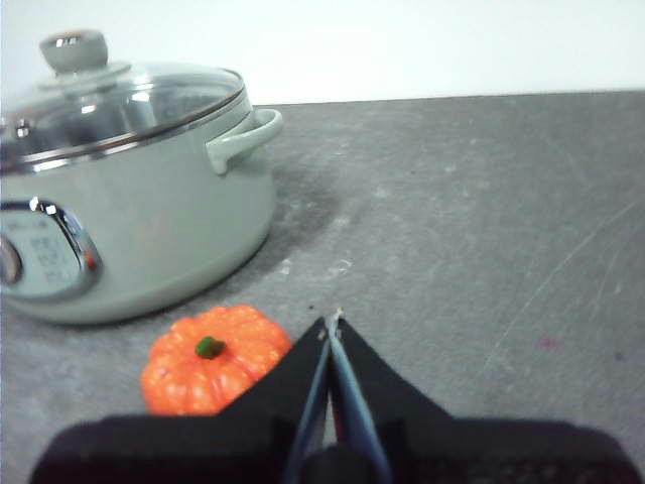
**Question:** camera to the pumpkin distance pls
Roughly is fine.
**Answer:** The camera is 23 cm from the pumpkin.

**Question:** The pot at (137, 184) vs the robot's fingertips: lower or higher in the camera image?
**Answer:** The pot at (137, 184) is higher in the camera image.

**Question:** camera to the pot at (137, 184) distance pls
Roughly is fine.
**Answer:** The camera is 29 cm from the pot.

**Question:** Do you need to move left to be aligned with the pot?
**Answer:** Yes

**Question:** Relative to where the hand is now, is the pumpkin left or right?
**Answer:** Left!

